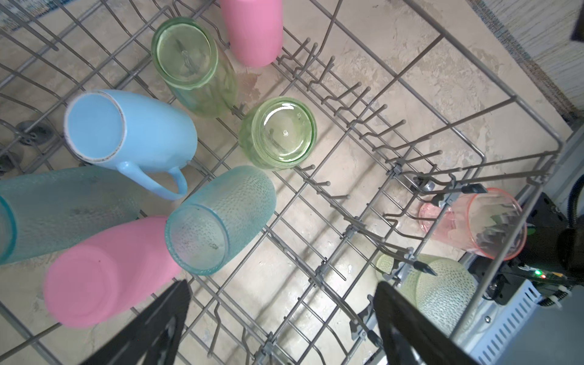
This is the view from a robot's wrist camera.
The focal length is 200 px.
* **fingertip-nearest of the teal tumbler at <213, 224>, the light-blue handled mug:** The teal tumbler
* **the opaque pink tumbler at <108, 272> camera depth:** 15.8 centimeters
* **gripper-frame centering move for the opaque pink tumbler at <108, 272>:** Left 13.1 centimeters, down 4.6 centimeters
